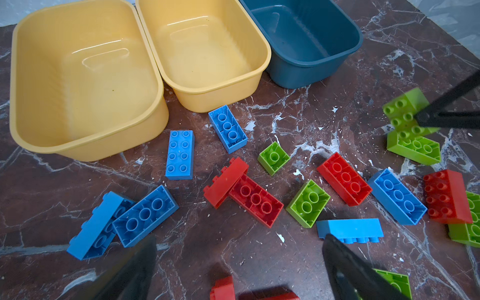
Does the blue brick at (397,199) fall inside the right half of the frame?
yes
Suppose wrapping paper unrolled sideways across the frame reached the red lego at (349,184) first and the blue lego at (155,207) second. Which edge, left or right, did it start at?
right
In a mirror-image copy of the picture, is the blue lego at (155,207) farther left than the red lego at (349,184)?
no
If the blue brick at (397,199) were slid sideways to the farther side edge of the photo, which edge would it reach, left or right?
left
